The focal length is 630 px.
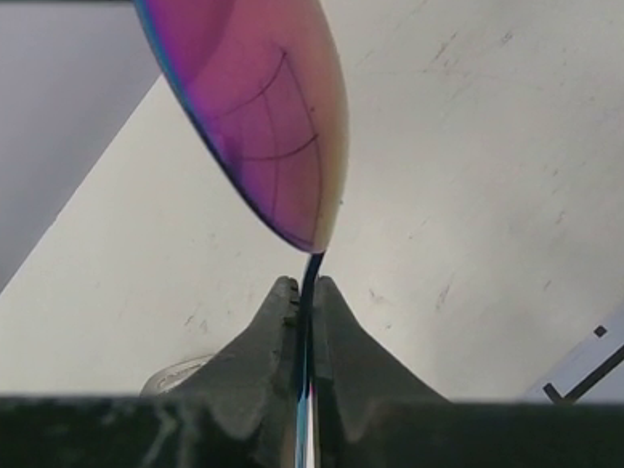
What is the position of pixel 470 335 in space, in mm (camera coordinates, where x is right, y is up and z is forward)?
(49, -32, 194)

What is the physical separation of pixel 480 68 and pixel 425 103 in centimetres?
2.4

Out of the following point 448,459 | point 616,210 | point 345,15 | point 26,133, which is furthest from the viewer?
point 26,133

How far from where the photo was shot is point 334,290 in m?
0.135

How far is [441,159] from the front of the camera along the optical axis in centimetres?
22.2

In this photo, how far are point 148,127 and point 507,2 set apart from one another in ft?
0.729

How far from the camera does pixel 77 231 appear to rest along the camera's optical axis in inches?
15.11

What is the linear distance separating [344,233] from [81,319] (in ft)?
0.601

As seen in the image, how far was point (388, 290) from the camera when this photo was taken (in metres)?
0.220

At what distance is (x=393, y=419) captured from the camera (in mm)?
34

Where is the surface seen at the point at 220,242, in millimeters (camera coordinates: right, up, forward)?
(-42, -4, 290)

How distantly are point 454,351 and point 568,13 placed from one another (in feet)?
0.390

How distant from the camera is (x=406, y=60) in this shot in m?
0.249

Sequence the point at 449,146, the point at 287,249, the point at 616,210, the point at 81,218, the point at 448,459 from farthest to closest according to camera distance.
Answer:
the point at 81,218 → the point at 287,249 → the point at 449,146 → the point at 616,210 → the point at 448,459

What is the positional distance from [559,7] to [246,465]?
0.686ft

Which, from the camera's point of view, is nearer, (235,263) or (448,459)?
(448,459)

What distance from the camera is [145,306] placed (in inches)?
12.28

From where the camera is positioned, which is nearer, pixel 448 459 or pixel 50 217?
pixel 448 459

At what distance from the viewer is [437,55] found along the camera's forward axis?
0.783 feet

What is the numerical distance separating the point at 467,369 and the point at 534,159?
0.070m

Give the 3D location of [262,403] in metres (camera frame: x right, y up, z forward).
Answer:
(-0.006, -0.021, 0.077)

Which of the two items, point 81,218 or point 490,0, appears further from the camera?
point 81,218

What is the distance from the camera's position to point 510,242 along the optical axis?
0.641ft
